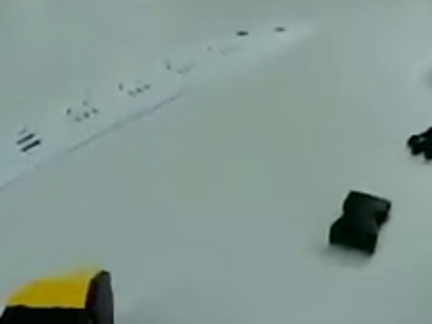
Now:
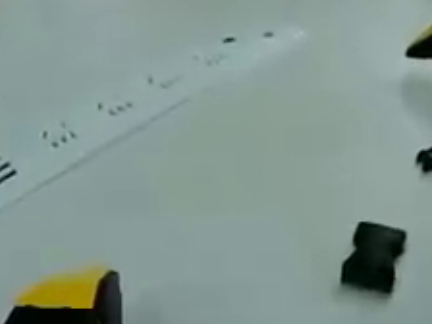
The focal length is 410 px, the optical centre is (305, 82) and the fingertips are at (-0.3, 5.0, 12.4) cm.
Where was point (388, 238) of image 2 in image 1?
[379, 208]
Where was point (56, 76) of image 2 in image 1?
[78, 60]
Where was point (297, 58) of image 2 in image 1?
[309, 52]
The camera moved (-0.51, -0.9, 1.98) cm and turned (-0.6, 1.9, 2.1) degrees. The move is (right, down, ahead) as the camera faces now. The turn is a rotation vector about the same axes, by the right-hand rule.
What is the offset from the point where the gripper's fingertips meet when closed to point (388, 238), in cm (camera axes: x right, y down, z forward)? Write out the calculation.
Same point in image 1: (379, 208)
Lens distortion: too large to triangulate
Depth ≈ 14.6 cm
Right of the camera ≈ 3.2 cm
Down from the camera ≈ 5.9 cm
Offset = (right, down, depth) - fingertips = (3.2, 5.9, 14.6) - (-0.3, 5.0, 12.4) = (3.5, 0.9, 2.2) cm
Between the fingers? no
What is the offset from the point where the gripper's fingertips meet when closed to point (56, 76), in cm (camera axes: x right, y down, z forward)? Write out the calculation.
Same point in image 1: (78, 60)
Lens distortion: large, but it has little effect on this depth
With the camera's turn undone = (78, 60) rotated by (0.6, -1.9, -2.1) degrees = (59, 64)
Shift in y = 64 - 76 = -12 px
Pixels from centre = 64 - 82 = -18 px
Depth = (focal length * move down - pixels from centre * move ahead) / shift = (410 * (-0.9) - (-18) * 1.98) / (-12) = (-369 - (-35.64)) / (-12) = -333.36 / (-12) = 27.8 cm
Right of the camera ≈ -19.5 cm
Down from the camera ≈ -0.5 cm
Offset = (right, down, depth) - fingertips = (-19.5, -0.5, 27.8) - (-0.3, 5.0, 12.4) = (-19.2, -5.5, 15.4) cm
Between the fingers? no
